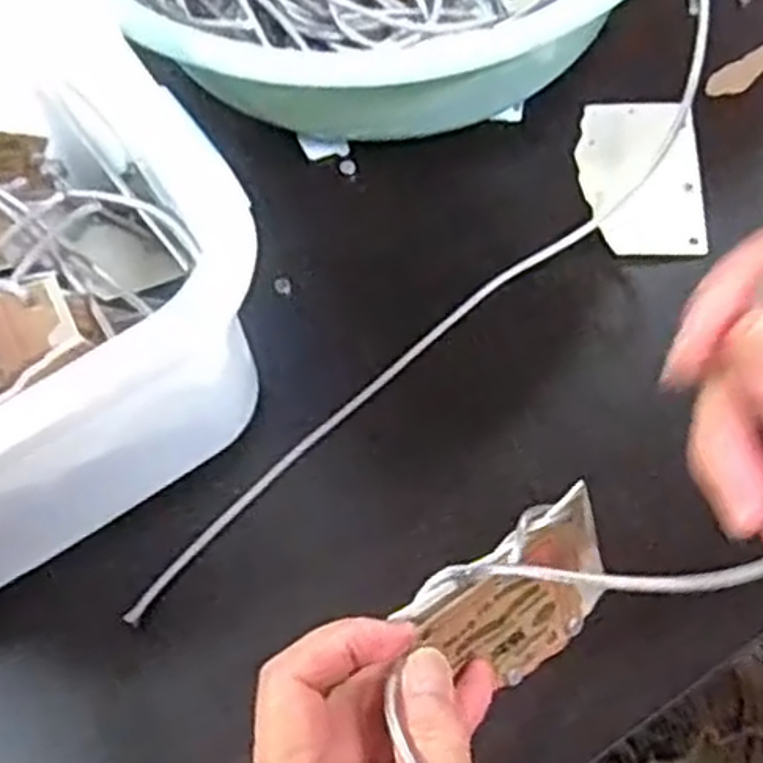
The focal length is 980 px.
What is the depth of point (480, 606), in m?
0.33
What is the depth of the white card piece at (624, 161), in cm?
45.9
